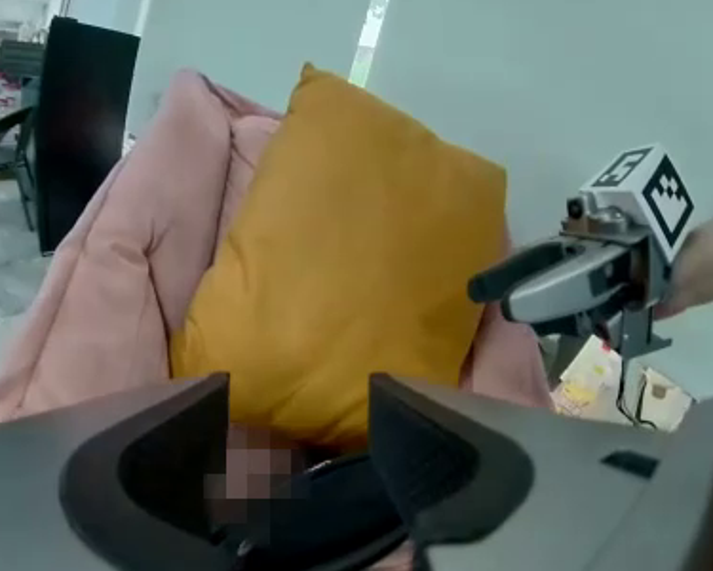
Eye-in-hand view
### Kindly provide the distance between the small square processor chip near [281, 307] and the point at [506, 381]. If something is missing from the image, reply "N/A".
N/A

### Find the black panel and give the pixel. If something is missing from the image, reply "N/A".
[84, 117]

